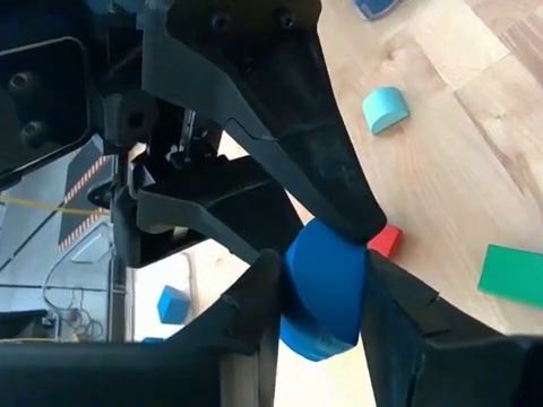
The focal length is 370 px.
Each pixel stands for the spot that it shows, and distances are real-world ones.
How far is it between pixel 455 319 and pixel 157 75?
95mm

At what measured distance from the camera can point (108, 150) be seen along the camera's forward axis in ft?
0.51

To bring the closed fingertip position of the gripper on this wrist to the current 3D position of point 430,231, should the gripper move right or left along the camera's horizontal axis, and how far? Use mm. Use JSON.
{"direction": "right", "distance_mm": 104}

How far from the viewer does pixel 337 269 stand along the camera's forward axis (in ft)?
0.32

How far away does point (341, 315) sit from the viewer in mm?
92

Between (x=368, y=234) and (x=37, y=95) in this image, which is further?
(x=37, y=95)

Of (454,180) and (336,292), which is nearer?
(336,292)

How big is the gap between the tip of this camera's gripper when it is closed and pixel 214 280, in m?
0.32

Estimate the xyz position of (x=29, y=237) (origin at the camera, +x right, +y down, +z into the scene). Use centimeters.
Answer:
(-227.5, 32.6, 350.1)

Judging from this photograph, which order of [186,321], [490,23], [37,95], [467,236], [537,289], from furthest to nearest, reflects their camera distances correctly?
[186,321] → [490,23] → [467,236] → [537,289] → [37,95]

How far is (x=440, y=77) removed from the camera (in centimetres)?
30.0

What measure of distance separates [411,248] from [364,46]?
216 millimetres

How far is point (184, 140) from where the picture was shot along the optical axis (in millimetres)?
155

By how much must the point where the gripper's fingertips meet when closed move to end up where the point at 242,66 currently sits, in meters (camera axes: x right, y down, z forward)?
(-0.023, -0.063, 0.006)

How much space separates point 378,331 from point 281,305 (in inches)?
0.94

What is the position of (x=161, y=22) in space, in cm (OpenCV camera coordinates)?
(-2.8, -4.6, 9.3)

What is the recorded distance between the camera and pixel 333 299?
0.307ft

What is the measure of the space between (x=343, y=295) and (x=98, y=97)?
0.368 feet

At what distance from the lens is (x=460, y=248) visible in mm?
248

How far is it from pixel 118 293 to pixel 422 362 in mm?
543

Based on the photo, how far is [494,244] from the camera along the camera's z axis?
0.707ft

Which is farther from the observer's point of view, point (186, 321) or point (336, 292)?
point (186, 321)

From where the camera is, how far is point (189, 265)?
45.6 centimetres

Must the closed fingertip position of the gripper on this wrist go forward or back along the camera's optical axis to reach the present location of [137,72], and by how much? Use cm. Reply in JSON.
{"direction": "forward", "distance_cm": 2.6}

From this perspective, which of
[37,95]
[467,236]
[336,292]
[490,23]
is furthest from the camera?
[490,23]

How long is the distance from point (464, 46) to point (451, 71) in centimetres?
2.3

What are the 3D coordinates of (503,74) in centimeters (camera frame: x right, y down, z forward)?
(17.2, -9.6, 26.5)
